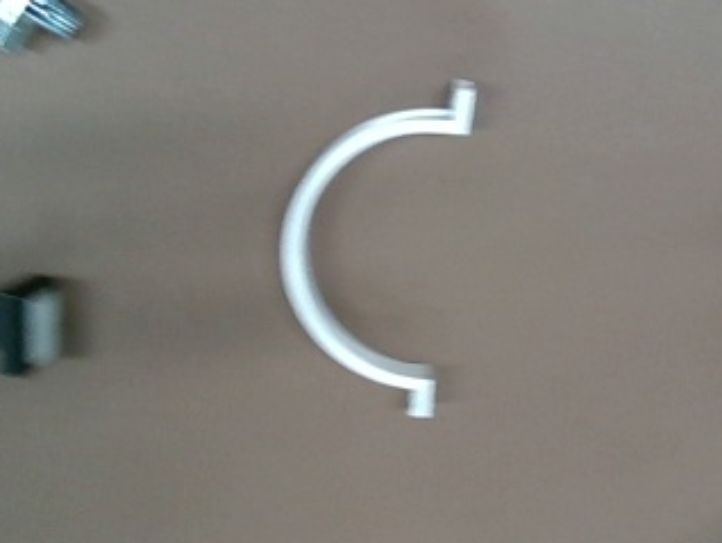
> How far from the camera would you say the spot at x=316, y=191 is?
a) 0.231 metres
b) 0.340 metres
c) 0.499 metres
c) 0.499 metres
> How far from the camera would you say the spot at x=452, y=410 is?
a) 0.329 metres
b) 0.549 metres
b) 0.549 metres
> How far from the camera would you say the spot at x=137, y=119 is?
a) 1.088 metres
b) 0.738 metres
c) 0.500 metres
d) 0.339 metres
c) 0.500 metres
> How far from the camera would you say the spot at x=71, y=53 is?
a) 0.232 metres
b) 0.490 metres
b) 0.490 metres
